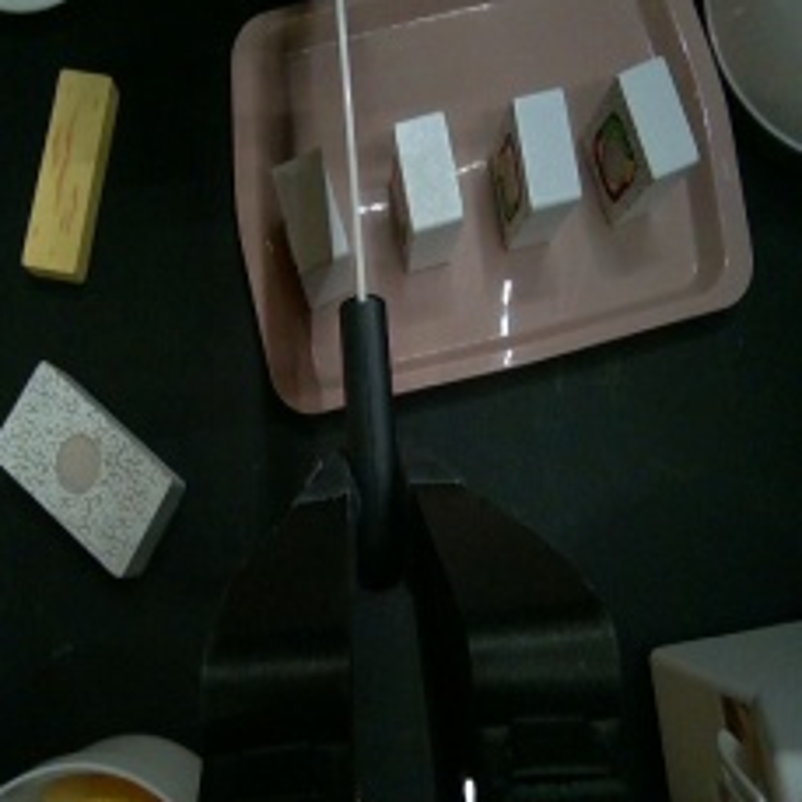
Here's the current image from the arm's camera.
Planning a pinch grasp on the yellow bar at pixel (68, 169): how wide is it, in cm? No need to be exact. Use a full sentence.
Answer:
The yellow bar at pixel (68, 169) measures 3 centimetres across.
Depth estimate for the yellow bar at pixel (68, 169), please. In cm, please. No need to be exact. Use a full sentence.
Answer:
The distance from the camera to the yellow bar at pixel (68, 169) is 25 centimetres.
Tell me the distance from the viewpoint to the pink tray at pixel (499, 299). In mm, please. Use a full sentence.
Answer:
Measured from the camera, the pink tray at pixel (499, 299) is 246 millimetres away.
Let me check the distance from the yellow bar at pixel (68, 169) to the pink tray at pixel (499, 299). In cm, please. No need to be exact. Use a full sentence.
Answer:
The distance of the yellow bar at pixel (68, 169) from the pink tray at pixel (499, 299) is about 20 centimetres.
